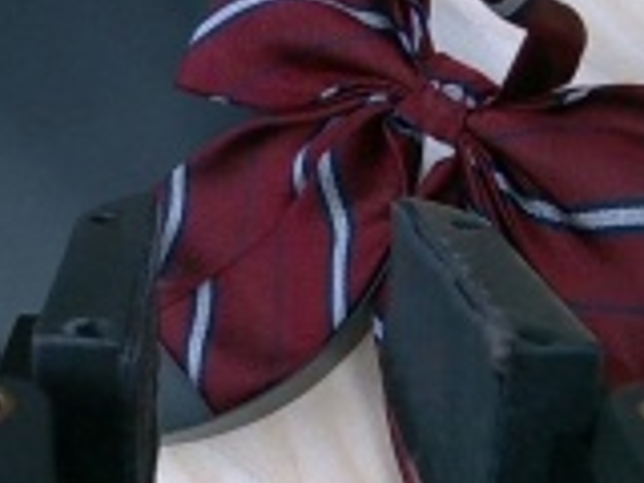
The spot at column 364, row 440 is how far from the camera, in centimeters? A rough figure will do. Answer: Roughly 22 centimeters.
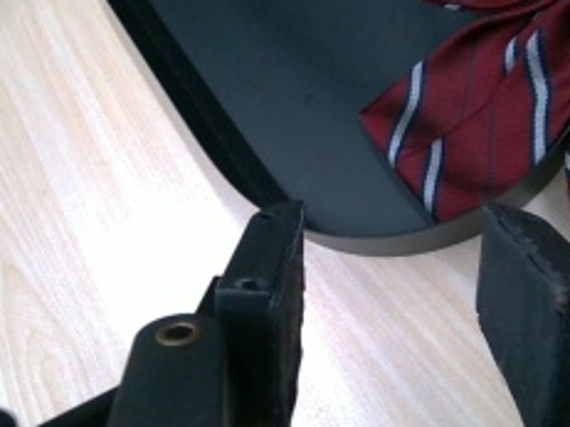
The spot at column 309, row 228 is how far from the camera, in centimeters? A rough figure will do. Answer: Roughly 20 centimeters.
